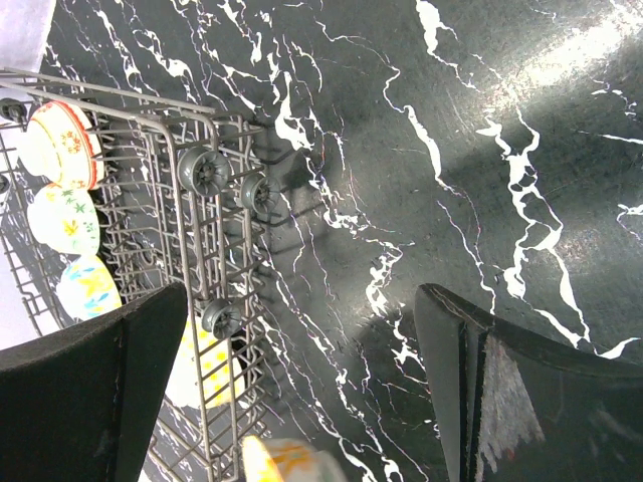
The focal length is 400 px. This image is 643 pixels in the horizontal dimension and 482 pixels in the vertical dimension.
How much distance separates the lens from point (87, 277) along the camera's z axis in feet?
1.812

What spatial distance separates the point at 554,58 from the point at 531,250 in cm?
10.4

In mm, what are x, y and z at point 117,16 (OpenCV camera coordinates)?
(-201, -223, 383)

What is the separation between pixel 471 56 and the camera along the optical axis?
0.215 meters

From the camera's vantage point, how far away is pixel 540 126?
8.17 inches

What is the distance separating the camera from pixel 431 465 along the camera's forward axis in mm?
346

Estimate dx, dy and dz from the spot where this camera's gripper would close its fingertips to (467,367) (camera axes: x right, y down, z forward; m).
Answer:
(0.046, 0.015, -0.048)

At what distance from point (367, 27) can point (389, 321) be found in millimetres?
211

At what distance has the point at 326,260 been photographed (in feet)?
1.092

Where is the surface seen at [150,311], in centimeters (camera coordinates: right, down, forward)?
(-5.0, 1.9, 11.4)

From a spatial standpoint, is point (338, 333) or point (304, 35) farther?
point (338, 333)

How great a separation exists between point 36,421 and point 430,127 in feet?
0.765

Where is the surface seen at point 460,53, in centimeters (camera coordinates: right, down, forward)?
(7.7, -10.6, 21.7)

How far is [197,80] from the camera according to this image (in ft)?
1.143

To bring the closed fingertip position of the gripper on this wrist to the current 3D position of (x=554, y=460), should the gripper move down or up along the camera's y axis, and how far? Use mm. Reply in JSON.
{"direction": "down", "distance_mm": 22}

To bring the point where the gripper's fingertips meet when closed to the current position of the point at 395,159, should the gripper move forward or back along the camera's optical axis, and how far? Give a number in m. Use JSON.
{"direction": "forward", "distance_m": 0.114}

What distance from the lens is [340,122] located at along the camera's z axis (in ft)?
0.912

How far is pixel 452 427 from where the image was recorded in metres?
0.112

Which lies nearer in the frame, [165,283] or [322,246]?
[322,246]

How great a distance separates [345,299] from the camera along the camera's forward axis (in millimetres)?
336

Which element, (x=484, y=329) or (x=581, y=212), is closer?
(x=484, y=329)

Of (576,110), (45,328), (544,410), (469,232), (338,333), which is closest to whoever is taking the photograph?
(544,410)

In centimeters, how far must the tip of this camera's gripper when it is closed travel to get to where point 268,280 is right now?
24.2

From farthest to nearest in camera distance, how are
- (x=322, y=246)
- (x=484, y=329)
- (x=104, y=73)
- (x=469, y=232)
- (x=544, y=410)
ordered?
(x=104, y=73), (x=322, y=246), (x=469, y=232), (x=484, y=329), (x=544, y=410)

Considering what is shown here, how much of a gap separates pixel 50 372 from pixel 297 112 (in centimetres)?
25.8

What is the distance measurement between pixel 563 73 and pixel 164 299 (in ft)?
0.688

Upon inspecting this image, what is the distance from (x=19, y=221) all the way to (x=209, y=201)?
63.7 cm
